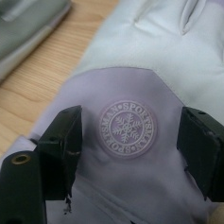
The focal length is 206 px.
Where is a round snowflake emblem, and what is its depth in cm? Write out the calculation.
Location: (126, 129)
Opposite edges: (99, 129), (155, 129)
Span in the image = 155 - 99 = 56 px
Actual span: about 2.5 cm
Depth = focal length * actual span / span in the image = 206 * 2.5 / 56 = 9.2 cm
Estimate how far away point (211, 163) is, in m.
0.07
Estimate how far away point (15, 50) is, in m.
0.16
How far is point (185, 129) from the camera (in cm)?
8.3
